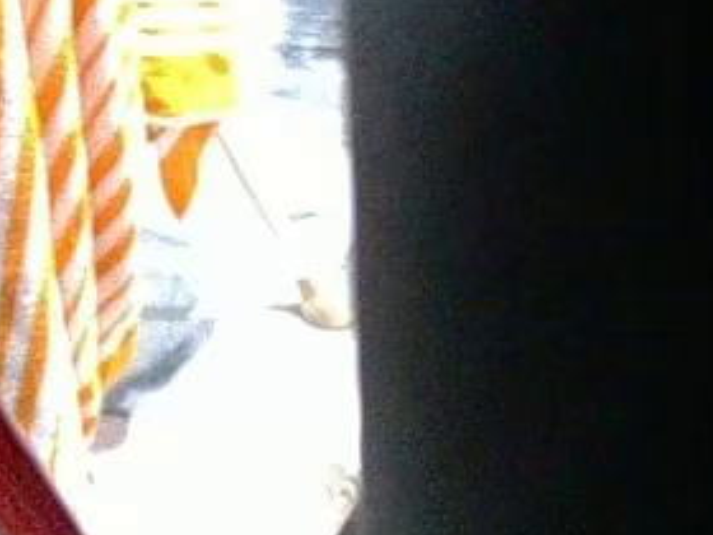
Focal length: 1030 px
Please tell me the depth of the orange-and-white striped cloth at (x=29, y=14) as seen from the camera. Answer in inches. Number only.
32
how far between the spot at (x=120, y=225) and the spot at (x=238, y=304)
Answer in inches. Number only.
15
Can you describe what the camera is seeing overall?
The view is split between a very bright, washed-out area and a large black area that hides the right side. Hanging folds with orange and white stripes are on the left, with yellow and orange patches near the top and a bit of dark red in the lower left corner. Much of the middle is too overexposed to make out clearly.
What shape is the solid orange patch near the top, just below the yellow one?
It is roughly a triangle that narrows to a point at the bottom.
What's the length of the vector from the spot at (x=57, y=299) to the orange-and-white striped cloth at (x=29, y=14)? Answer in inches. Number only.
9
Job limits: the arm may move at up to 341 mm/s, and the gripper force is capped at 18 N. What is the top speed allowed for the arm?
341 mm/s
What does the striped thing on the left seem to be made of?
It seems to be made of fabric.
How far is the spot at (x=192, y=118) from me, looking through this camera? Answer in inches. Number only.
41
